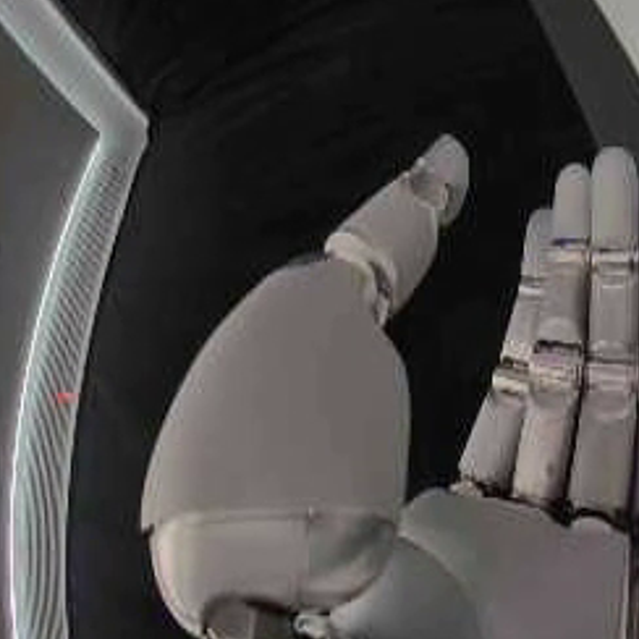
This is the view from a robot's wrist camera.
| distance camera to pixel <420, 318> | 0.662 metres |
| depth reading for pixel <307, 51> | 1.147 metres |
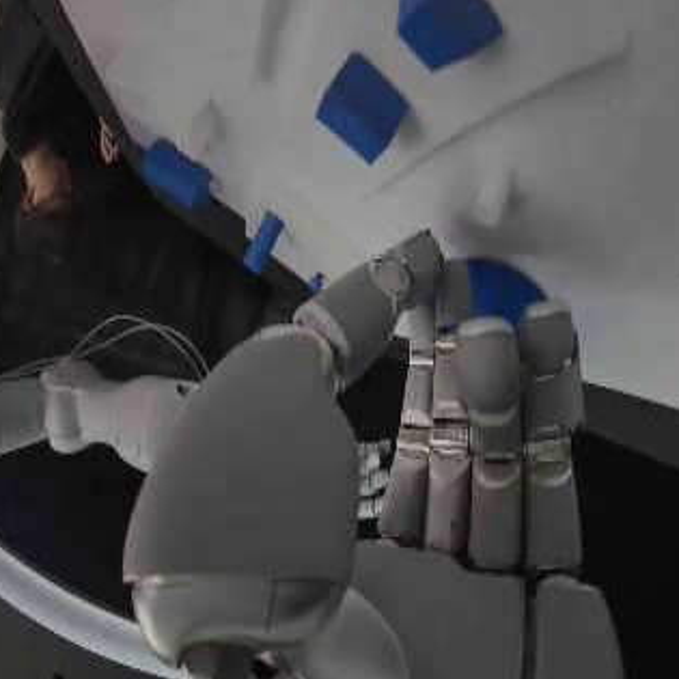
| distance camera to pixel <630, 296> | 0.078 metres |
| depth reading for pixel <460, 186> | 0.103 metres |
